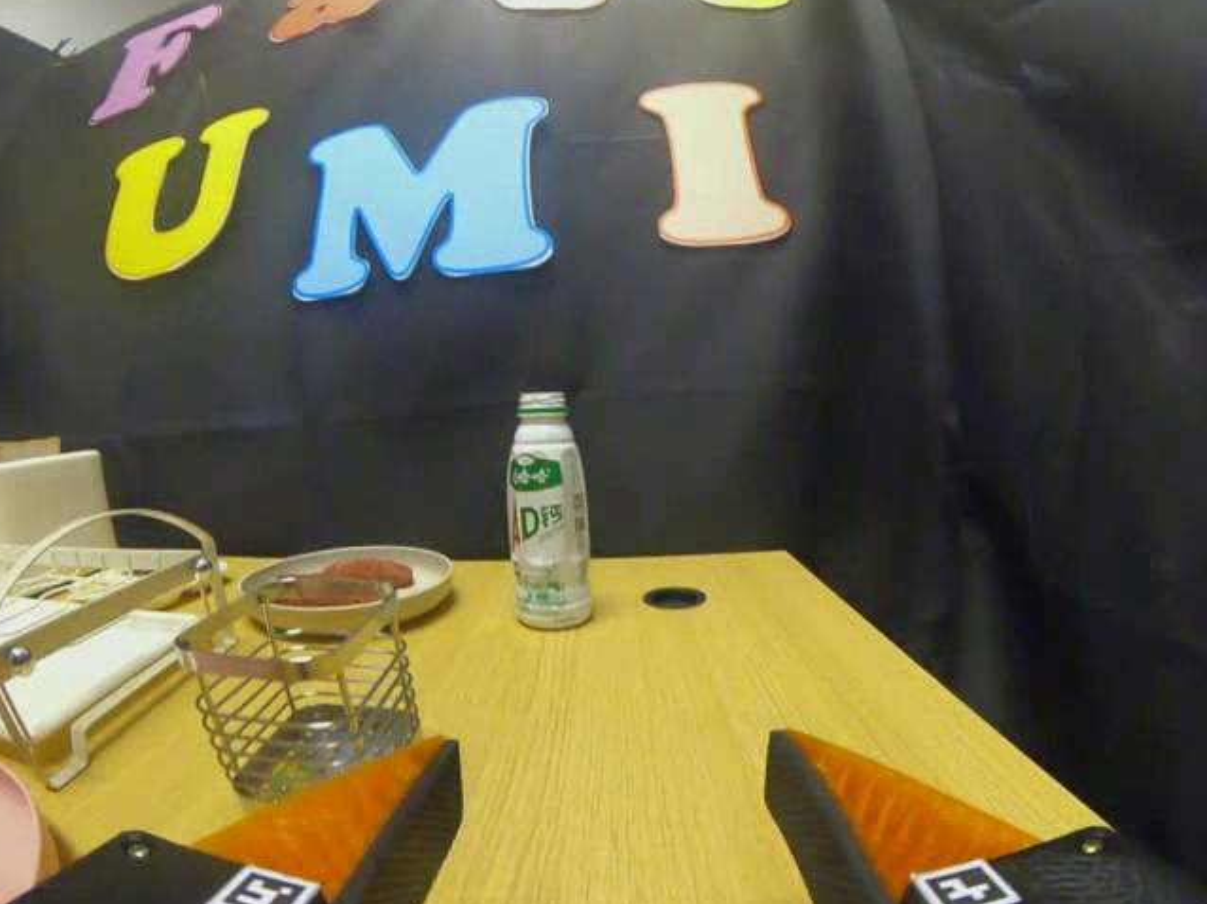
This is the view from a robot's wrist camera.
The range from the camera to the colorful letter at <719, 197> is 66.7 centimeters.
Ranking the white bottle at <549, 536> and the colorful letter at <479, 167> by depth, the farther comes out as the colorful letter.
